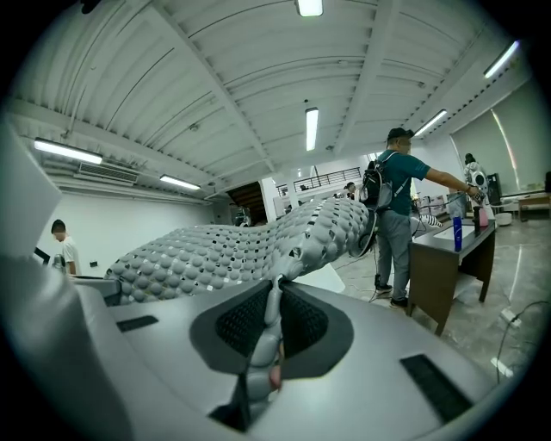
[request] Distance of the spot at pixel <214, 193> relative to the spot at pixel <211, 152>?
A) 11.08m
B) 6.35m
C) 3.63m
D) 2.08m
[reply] D
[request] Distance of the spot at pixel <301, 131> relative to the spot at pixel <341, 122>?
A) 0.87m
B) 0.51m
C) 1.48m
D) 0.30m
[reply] A
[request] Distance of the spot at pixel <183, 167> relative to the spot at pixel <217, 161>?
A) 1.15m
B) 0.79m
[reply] B
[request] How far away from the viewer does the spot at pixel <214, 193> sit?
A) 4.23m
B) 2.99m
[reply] A
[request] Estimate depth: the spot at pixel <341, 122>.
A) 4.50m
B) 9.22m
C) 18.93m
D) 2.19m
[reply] D
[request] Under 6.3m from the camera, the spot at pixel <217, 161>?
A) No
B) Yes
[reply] B
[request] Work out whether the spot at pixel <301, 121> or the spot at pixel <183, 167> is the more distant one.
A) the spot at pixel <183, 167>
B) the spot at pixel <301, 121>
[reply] A
